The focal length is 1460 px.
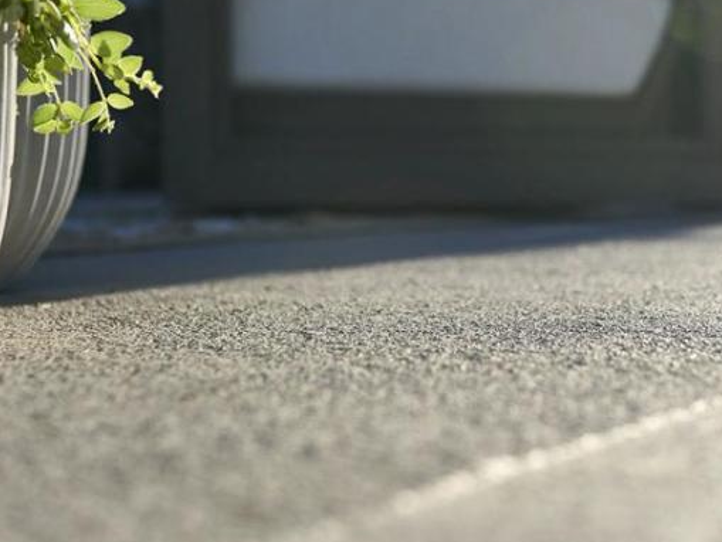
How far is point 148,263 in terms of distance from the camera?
8.89ft

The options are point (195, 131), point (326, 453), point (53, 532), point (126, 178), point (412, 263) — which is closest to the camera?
point (53, 532)

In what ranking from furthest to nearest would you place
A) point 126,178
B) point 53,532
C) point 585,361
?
point 126,178
point 585,361
point 53,532

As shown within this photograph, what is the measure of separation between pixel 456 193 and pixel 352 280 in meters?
1.82

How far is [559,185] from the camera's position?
4081 millimetres

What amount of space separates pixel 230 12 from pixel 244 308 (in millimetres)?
2154

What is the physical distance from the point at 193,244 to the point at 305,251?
40 centimetres

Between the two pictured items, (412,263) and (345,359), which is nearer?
(345,359)

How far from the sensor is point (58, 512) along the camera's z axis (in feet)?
2.60

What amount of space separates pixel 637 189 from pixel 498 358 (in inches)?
115

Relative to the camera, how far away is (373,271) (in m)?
2.39

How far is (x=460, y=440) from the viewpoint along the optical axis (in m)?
0.94

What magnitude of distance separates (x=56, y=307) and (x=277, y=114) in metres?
2.17

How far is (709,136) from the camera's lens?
4.27 meters

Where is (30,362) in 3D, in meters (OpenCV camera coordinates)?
(-0.30, 0.08, 1.36)

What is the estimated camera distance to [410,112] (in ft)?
13.1

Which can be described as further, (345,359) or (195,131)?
(195,131)

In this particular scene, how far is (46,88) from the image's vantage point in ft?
4.63

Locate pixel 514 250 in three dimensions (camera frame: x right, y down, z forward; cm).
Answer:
(31, -4, 289)

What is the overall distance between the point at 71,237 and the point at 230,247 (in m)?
0.45

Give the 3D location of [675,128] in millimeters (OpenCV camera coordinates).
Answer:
(991, -449, 4538)

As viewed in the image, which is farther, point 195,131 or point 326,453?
point 195,131

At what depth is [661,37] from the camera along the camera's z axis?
13.8 feet
